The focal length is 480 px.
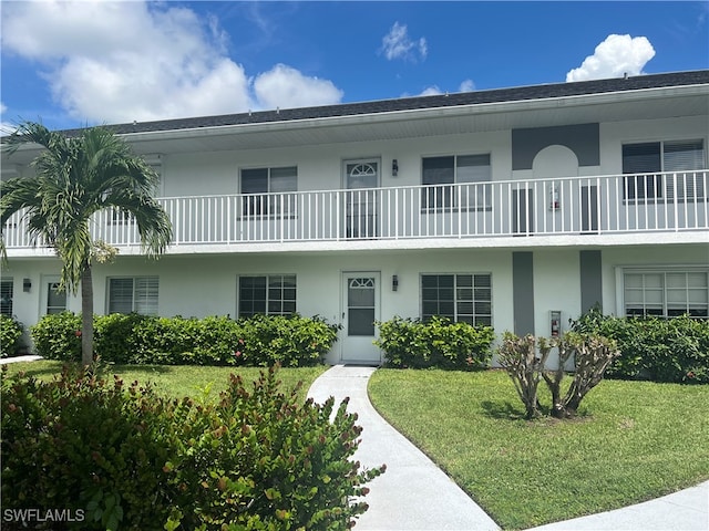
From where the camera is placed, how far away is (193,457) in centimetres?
263

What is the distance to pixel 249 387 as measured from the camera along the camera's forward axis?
315 inches

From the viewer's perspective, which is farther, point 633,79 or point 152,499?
point 633,79

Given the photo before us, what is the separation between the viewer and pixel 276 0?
25.9 ft

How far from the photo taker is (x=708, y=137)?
10.2m

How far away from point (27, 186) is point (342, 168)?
6.81m

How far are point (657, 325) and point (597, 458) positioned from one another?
5660mm

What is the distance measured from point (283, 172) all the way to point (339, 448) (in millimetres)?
10578

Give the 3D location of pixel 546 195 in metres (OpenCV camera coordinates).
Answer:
(4.34, -1.59, 10.77)

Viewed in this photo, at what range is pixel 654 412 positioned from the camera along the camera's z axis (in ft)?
22.4

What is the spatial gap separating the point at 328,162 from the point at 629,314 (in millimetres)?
7853

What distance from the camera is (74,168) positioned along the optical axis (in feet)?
30.8

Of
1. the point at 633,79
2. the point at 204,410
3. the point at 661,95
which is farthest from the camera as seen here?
the point at 633,79

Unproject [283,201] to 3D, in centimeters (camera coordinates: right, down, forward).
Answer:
(-173, -154, 1150)

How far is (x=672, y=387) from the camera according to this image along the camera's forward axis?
336 inches

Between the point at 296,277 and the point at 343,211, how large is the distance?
209 cm

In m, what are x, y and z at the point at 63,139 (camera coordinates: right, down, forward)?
(-5.74, -2.48, 9.40)

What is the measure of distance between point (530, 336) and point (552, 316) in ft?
15.4

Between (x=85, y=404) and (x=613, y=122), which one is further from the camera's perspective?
(x=613, y=122)

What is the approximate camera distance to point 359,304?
38.7ft

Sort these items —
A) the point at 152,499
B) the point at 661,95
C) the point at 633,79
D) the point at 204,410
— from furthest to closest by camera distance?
the point at 633,79 > the point at 661,95 > the point at 204,410 > the point at 152,499

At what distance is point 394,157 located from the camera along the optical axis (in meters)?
11.8
